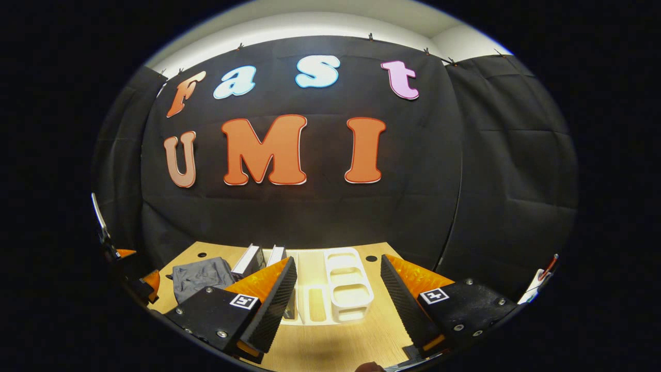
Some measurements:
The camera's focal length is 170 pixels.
[request] how far away is the spot at pixel (x=314, y=137) from the camera in this shot
I need it in inches. Answer in a sentence.
[reply] The estimated depth of the spot at pixel (x=314, y=137) from the camera is 23.9 in.
[request] Can you tell how far the spot at pixel (x=443, y=140) is from the camera, in inches? Answer in a sentence.
[reply] The depth of the spot at pixel (x=443, y=140) is 25.3 in.
[request] Please report the distance between the lens and the spot at pixel (x=283, y=117). I need it in inches. Answer in a sentence.
[reply] Along the camera's viewing axis, the spot at pixel (x=283, y=117) is 22.0 in out.
